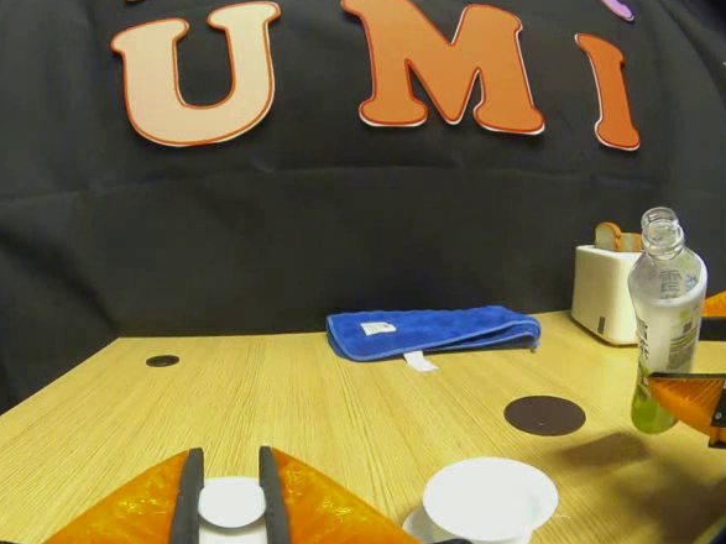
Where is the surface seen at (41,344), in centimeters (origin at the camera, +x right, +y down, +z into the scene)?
(-59.2, 16.0, 55.0)

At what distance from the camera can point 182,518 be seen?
79mm

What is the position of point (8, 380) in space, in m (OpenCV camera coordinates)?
(-0.711, 0.266, 0.542)

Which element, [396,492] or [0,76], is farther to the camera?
[0,76]

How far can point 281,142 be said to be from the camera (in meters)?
0.563

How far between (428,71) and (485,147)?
0.169 m

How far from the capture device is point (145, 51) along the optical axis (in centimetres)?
48.0

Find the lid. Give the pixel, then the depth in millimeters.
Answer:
(231, 502), 96 millimeters

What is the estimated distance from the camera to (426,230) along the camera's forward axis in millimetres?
650

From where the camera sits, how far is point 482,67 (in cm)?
59.3

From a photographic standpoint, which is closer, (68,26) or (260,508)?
(260,508)

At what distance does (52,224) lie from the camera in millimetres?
511

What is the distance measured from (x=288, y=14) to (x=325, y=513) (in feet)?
2.305

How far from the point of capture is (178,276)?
23.00 inches

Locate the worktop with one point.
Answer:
[299, 390]

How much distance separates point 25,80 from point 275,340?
710mm

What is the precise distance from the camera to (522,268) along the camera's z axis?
2.290 feet

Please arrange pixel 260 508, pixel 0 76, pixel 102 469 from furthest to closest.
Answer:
pixel 0 76
pixel 102 469
pixel 260 508

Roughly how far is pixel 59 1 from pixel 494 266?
98.6cm
